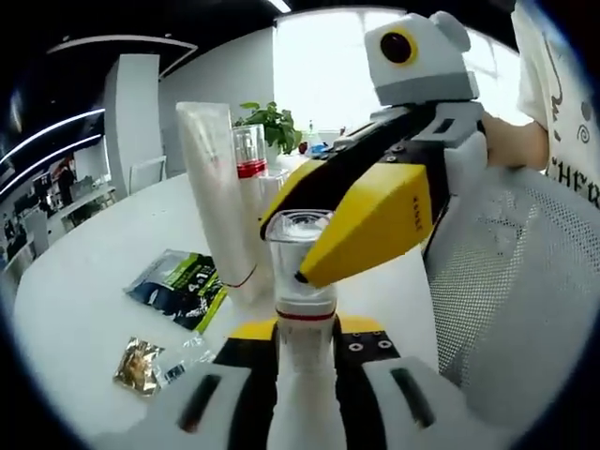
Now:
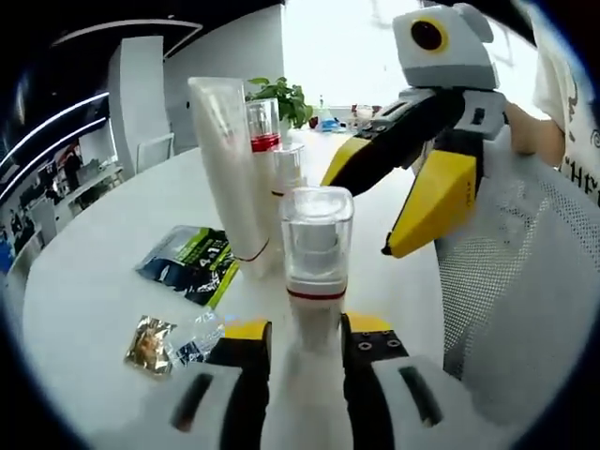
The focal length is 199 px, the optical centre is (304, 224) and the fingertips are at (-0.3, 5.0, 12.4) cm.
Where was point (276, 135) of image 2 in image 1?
[262, 161]
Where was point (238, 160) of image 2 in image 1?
[224, 186]
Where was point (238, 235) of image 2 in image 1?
[225, 259]
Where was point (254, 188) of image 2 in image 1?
[240, 214]
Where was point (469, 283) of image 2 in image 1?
[461, 298]
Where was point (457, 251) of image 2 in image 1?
[447, 268]
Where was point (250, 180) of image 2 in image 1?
[236, 205]
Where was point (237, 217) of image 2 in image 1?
[223, 243]
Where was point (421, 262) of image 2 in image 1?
[411, 281]
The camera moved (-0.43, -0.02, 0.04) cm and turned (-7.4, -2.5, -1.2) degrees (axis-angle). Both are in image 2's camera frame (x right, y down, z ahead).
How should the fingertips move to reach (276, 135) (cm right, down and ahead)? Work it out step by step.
In image 1: (262, 161)
Lens distortion: small
Corrected for the turn = (262, 161) rotated by (7.4, 2.5, 1.2) degrees = (271, 131)
Disparity in x = 271 - 276 = -5 px, too small to triangulate
Depth by eye ≈ 17.4 cm
Right of the camera ≈ -2.7 cm
Down from the camera ≈ -8.5 cm
From the fingertips = (right, down, depth) - fingertips = (-2.7, -8.5, 17.4) - (-0.3, 5.0, 12.4) = (-2.4, -13.5, 5.0) cm
Between the fingers? no
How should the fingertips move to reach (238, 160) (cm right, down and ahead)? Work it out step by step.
In image 1: (224, 186)
Lens distortion: small
Corrected for the turn = (224, 186) rotated by (7.4, 2.5, 1.2) degrees = (232, 158)
Disparity in x = 232 - 238 = -6 px, too small to triangulate
Depth by eye ≈ 13.5 cm
Right of the camera ≈ -4.8 cm
Down from the camera ≈ -4.7 cm
From the fingertips = (right, down, depth) - fingertips = (-4.8, -4.7, 13.5) - (-0.3, 5.0, 12.4) = (-4.5, -9.7, 1.1) cm
Between the fingers? no
